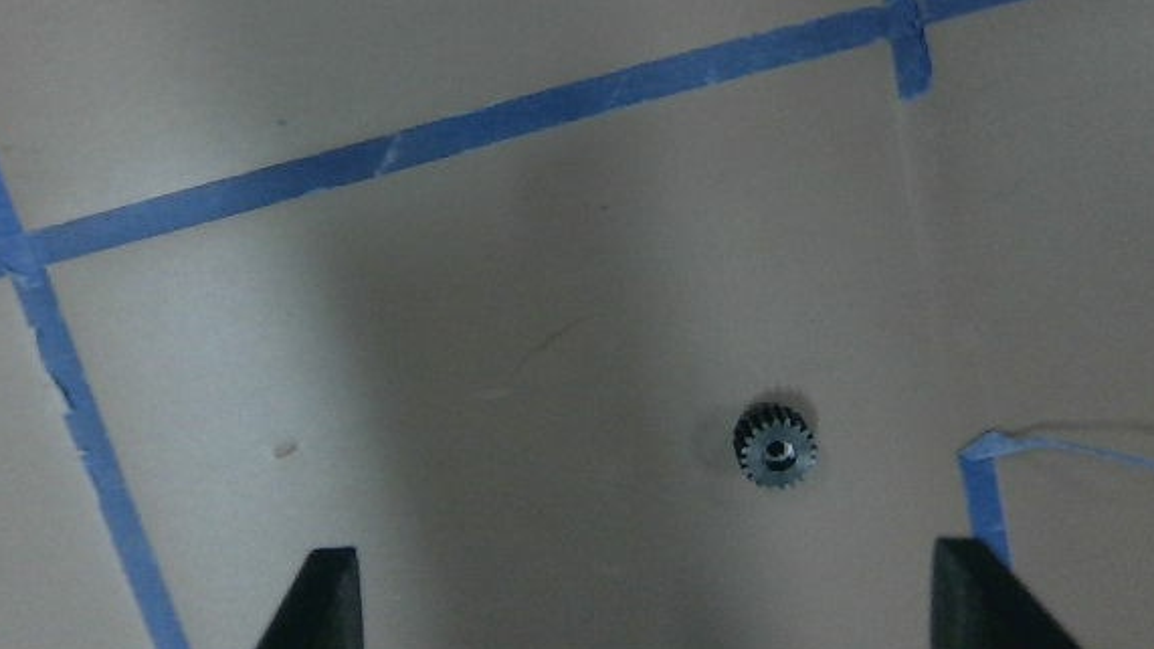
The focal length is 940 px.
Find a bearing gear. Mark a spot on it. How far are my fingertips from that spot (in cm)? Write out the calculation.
Where the fingertips would meet: at (640, 562), depth: about 16.0 cm
Bearing gear: at (775, 445), depth: about 26.3 cm
Ahead = object depth - fingertip depth = 26.3 - 16.0 = 10.3 cm
Right of the fingertips: about 4.6 cm
Down from the fingertips: about 0.4 cm
Total distance = sqrt(ahead^2 + right^2 + down^2) = sqrt(10.3^2 + 4.6^2 + 0.4^2) = 11.3 cm
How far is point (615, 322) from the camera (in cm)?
25.9
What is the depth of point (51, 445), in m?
0.262
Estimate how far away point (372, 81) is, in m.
0.244
